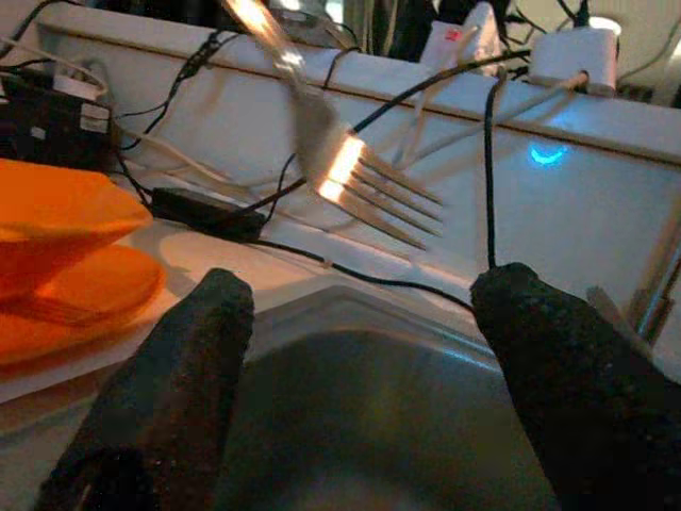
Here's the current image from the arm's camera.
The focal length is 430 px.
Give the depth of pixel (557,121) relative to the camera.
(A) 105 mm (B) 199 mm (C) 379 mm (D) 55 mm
(C) 379 mm
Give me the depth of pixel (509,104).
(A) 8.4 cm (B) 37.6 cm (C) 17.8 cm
(B) 37.6 cm
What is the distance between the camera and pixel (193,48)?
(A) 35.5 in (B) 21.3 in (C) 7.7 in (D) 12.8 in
(B) 21.3 in
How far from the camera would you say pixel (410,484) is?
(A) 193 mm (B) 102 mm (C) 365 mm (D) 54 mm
(C) 365 mm
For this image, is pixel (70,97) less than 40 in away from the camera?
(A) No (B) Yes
(B) Yes
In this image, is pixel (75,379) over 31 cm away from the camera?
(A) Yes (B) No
(B) No
